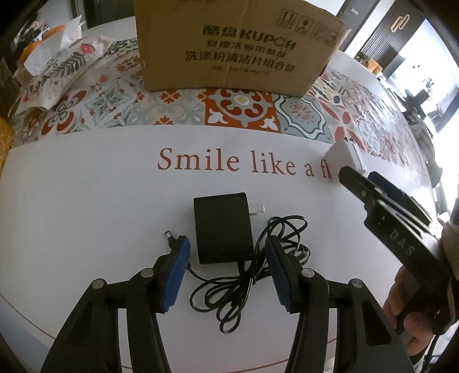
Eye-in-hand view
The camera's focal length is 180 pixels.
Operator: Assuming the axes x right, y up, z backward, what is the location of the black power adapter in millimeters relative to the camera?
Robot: (-4, -24, -128)
